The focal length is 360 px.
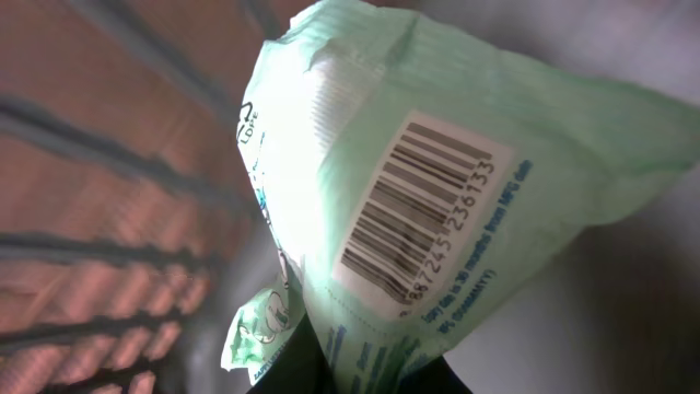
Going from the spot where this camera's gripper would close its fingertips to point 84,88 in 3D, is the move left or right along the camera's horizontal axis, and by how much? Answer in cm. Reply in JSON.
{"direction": "left", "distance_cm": 7.2}

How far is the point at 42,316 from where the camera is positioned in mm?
124

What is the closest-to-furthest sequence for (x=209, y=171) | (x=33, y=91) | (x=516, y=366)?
(x=33, y=91) → (x=209, y=171) → (x=516, y=366)

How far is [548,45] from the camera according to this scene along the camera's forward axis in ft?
0.698

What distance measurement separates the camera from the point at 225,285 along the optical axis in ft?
0.683

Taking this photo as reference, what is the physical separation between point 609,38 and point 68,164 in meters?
0.270

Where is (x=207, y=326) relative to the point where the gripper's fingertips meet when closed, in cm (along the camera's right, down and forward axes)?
(-8.6, 4.3, 11.5)

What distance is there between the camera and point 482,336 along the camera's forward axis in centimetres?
19.1

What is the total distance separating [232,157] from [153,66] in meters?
0.058

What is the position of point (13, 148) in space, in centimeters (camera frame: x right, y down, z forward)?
(-8.7, -1.3, 9.0)

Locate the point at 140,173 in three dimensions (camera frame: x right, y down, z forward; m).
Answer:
(-0.076, -0.009, 0.126)

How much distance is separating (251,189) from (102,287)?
0.077 metres

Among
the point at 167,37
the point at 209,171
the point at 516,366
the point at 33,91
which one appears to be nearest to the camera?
the point at 33,91

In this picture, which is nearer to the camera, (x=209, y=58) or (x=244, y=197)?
(x=209, y=58)

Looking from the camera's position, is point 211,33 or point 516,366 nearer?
point 211,33

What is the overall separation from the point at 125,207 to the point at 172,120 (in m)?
0.036

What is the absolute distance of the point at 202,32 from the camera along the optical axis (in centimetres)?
11.6

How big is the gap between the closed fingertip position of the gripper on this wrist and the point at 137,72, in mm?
96

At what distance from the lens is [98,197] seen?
0.384 ft

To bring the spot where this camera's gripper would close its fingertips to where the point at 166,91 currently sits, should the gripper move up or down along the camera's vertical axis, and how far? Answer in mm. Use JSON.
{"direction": "up", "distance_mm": 69}

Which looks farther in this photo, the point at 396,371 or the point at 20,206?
the point at 20,206

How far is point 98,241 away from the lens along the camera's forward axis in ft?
0.415

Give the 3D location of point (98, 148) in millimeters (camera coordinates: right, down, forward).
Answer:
(-78, -15, 108)

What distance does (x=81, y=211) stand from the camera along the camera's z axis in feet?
0.376

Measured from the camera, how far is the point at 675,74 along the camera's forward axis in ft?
0.647

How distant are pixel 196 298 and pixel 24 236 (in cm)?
10.5
